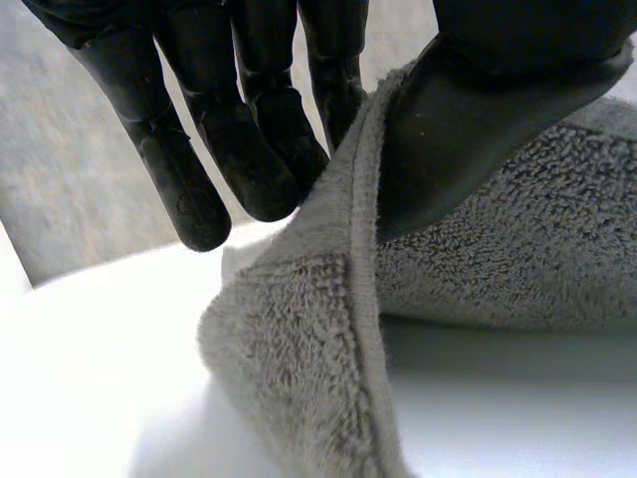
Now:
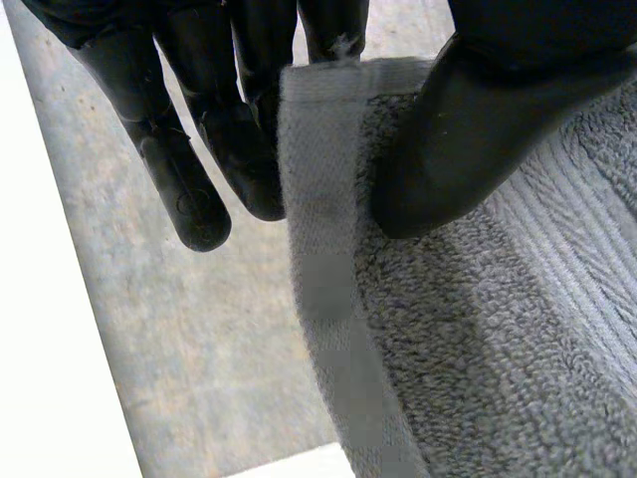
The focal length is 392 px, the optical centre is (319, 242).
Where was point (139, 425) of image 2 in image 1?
[9, 211]
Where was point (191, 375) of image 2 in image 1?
[63, 163]
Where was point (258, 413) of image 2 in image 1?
[137, 203]
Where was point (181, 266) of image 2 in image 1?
[40, 42]
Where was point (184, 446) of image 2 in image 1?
[61, 233]
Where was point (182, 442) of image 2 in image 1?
[59, 229]
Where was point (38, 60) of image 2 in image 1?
out of view
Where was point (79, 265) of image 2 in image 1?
out of view
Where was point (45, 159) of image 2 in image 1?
out of view
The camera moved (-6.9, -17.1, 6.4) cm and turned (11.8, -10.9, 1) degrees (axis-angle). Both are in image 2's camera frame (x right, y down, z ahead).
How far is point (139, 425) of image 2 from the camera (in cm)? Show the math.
Match in image 1: (9, 211)
Lens distortion: small
Corrected for the turn = (9, 211) rotated by (-11.8, 10.9, -1) degrees = (114, 295)
Parallax in y = 295 − 425 = -130 px
Pixels from centre = 295 − 242 = 53 px
Depth = (focal length × move down − pixels from centre × move ahead) ÷ parallax = (392 × (-17.1) − 53 × 6.4) ÷ (-130) = (-6703.2 − 339.2) ÷ (-130) = -7042.4 ÷ (-130) = 54.2 cm
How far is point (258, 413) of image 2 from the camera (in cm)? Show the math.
Match in image 1: (137, 203)
Lens distortion: small
Corrected for the turn = (137, 203) rotated by (-11.8, 10.9, -1) degrees = (221, 287)
Parallax in y = 287 − 413 = -126 px
Pixels from centre = 287 − 242 = 45 px
Depth = (focal length × move down − pixels from centre × move ahead) ÷ parallax = (392 × (-17.1) − 45 × 6.4) ÷ (-126) = (-6703.2 − 288) ÷ (-126) = -6991.2 ÷ (-126) = 55.5 cm
